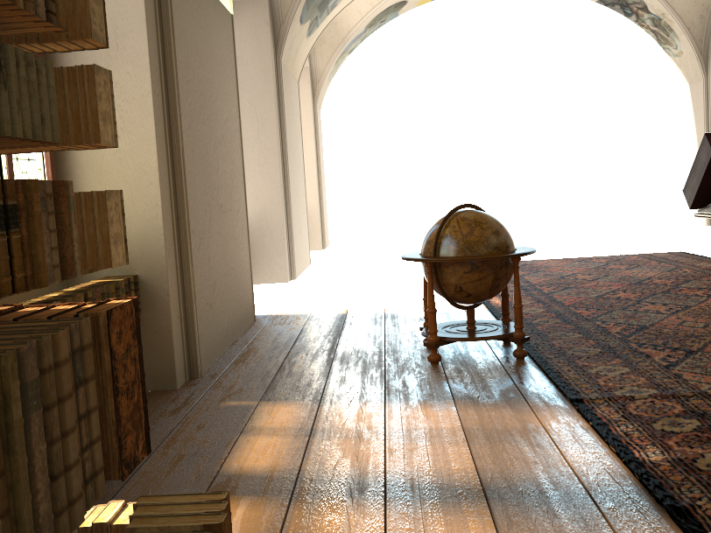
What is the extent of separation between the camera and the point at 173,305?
683cm

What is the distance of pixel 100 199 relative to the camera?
260 cm

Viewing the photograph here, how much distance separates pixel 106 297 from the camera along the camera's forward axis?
595cm

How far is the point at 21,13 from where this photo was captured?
7.14 feet

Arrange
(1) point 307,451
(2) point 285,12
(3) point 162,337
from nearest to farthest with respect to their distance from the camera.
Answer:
(1) point 307,451 → (3) point 162,337 → (2) point 285,12

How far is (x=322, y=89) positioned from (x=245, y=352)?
15836 millimetres

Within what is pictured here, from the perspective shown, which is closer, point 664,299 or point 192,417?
point 192,417

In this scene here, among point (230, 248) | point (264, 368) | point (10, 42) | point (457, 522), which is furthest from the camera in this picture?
point (230, 248)

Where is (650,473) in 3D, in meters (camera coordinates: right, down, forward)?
(1.58, 1.11, 4.17)

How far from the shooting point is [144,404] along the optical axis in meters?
2.86

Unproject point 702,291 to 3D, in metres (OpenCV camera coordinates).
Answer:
(4.56, 0.33, 10.24)

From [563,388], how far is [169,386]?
3.33 meters

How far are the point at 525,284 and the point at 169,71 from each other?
704 cm

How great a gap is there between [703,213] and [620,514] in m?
4.93

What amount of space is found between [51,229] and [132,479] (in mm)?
2788

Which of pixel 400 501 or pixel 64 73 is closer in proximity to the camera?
pixel 64 73

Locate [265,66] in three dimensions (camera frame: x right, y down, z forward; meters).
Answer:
(-1.65, -3.67, 14.24)

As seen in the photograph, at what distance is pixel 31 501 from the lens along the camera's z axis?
6.60ft

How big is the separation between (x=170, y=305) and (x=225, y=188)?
2.51 metres

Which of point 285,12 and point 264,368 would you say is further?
point 285,12

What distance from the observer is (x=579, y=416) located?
5.32 metres

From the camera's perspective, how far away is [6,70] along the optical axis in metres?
2.12

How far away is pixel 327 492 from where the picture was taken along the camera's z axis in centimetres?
424
